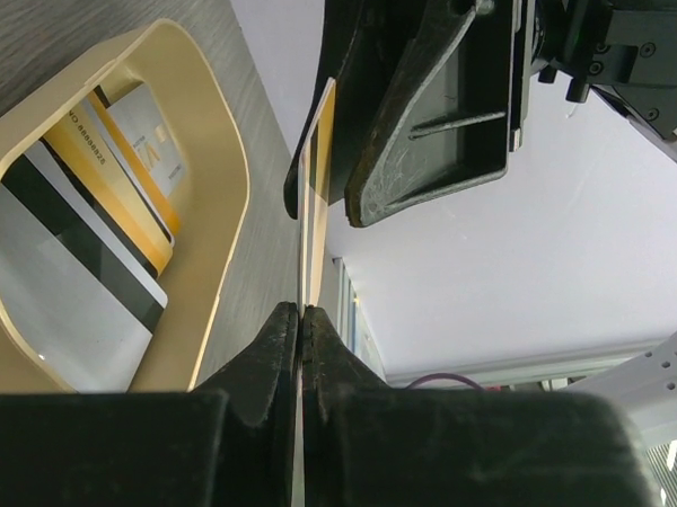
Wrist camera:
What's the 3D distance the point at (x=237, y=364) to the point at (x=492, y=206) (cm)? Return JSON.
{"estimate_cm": 57.7}

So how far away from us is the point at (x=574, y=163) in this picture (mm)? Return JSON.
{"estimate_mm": 578}

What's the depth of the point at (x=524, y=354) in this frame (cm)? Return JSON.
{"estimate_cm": 80.8}

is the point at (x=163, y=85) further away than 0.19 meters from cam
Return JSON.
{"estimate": true}

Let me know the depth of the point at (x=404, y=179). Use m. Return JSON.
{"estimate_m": 0.162}

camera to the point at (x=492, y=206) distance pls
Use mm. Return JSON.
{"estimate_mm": 622}

